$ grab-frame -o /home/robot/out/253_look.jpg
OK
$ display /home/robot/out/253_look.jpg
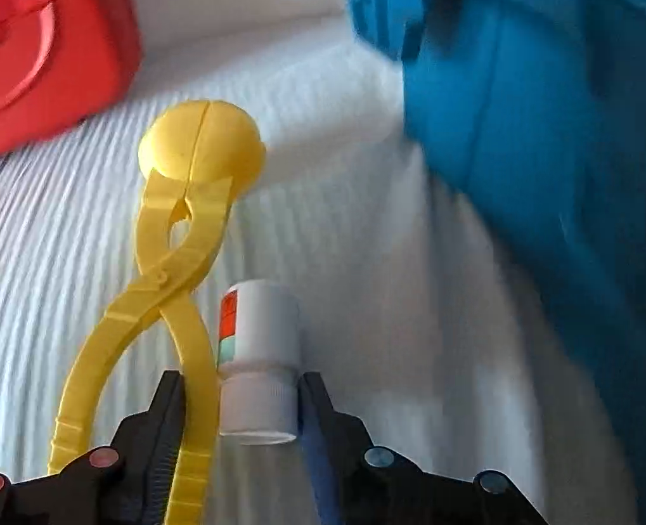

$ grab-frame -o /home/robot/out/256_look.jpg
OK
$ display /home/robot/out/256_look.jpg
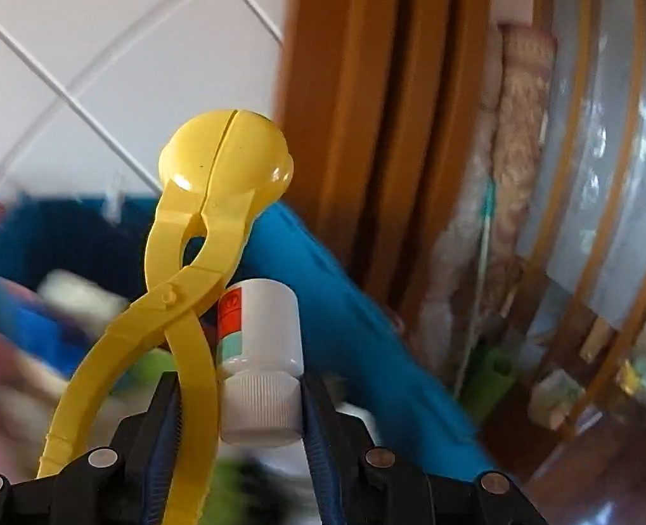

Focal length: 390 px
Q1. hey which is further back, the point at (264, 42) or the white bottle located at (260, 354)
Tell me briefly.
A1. The point at (264, 42) is farther.

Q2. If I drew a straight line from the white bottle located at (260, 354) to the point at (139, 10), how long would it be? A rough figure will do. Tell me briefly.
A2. Roughly 79 cm in a straight line.

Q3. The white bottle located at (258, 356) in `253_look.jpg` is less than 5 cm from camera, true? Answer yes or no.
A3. No

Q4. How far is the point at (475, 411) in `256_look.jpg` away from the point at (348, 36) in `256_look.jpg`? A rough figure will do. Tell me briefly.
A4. Just about 120 cm.

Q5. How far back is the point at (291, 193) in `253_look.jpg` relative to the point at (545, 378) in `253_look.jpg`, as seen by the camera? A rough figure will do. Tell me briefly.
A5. My estimate is 5 cm.

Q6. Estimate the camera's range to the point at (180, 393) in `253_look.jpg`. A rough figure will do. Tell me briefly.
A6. It's roughly 10 cm from the lens.

